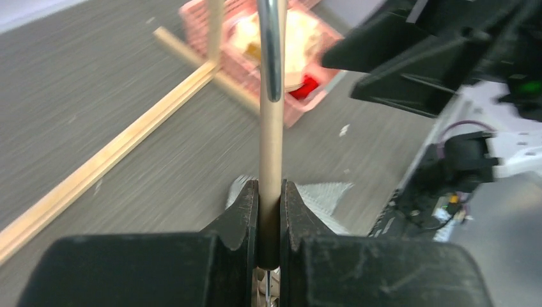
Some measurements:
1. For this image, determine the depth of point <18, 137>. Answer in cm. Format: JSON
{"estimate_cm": 40.9}
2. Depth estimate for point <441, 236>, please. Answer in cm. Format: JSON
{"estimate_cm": 52.1}
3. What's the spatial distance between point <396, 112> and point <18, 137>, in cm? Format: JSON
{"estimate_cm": 70.8}
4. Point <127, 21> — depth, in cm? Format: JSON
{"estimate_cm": 54.9}
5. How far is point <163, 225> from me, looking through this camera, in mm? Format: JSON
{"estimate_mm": 411}
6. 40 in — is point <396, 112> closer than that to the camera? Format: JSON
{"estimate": true}
